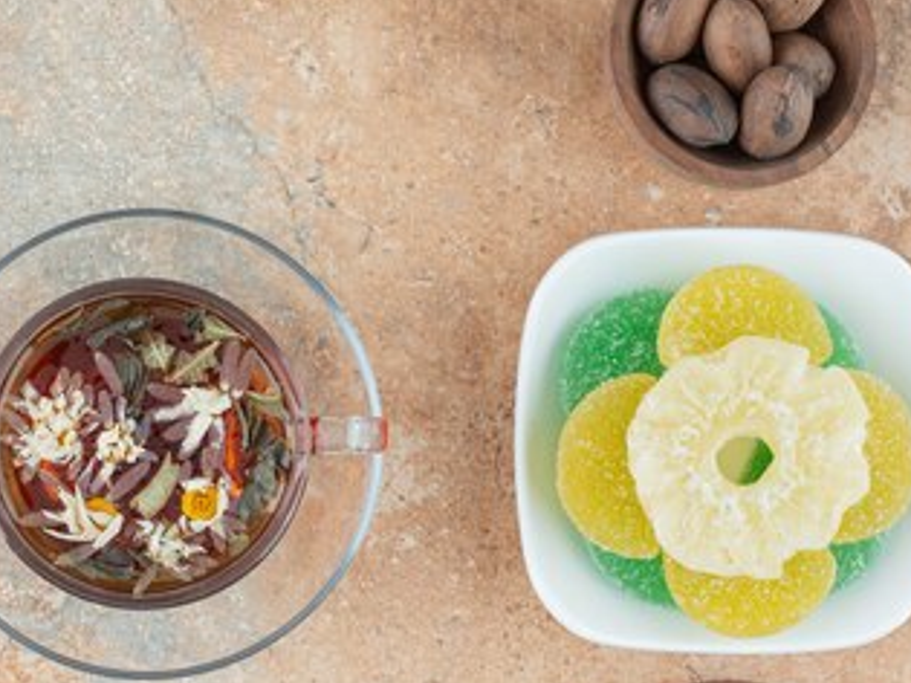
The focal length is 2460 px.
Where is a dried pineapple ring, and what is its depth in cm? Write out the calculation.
Location: (727, 418)
Edge pixels: (655, 533), (848, 374)
Span in the image = sqrt((848 - 655)**2 + (533 - 374)**2) = 250 px
Actual span ~ 7.1 cm
Distance from the camera = focal length * actual span / span in the image = 2460 * 7.1 / 250 = 69.9 cm
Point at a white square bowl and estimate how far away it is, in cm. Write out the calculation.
Location: (672, 264)
Edge pixels: (562, 623), (874, 244)
Span in the image = sqrt((874 - 562)**2 + (623 - 244)**2) = 491 px
Actual span ~ 14.9 cm
Distance from the camera = focal length * actual span / span in the image = 2460 * 14.9 / 491 = 74.7 cm
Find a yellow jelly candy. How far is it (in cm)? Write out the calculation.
Location: (605, 470)
Edge pixels: (600, 386), (611, 551)
Span in the image = sqrt((611 - 600)**2 + (551 - 386)**2) = 165 px
Actual span ~ 4.9 cm
Distance from the camera = focal length * actual span / span in the image = 2460 * 4.9 / 165 = 73.1 cm
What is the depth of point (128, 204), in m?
0.793
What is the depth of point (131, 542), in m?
0.747
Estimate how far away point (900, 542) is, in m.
0.738
